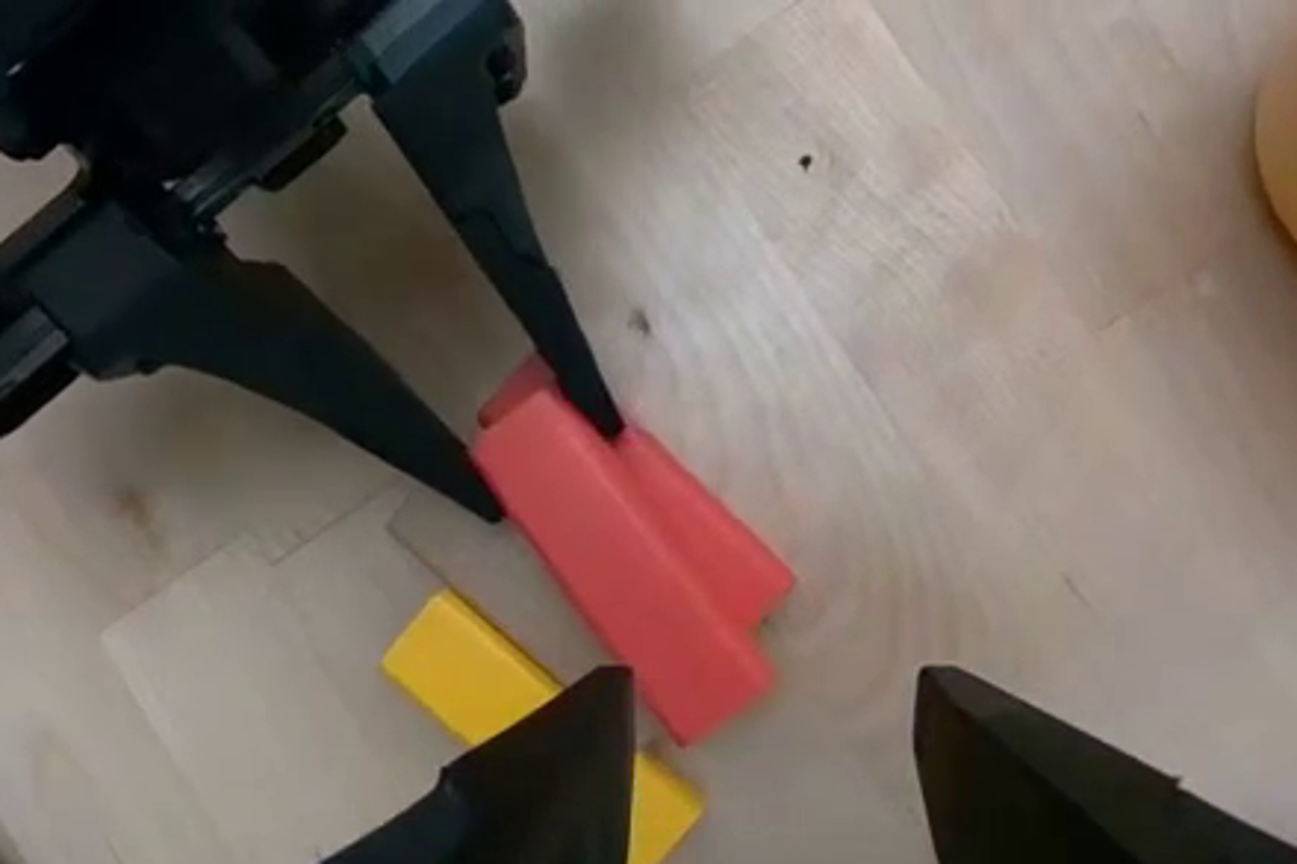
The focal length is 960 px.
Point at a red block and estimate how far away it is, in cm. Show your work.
Position in the image: (555, 473)
Endpoints: (513, 414), (734, 712)
Size in the image = √((734 - 513)² + (712 - 414)²) = 371 px
True size ≈ 7.4 cm
Distance = focal length × true size / size in the image = 960 × 7.4 / 371 = 19.1 cm
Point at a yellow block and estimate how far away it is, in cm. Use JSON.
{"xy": [458, 664], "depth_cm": 20.1}
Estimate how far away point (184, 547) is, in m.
0.224
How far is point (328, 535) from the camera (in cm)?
22.1
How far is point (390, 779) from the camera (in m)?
0.220
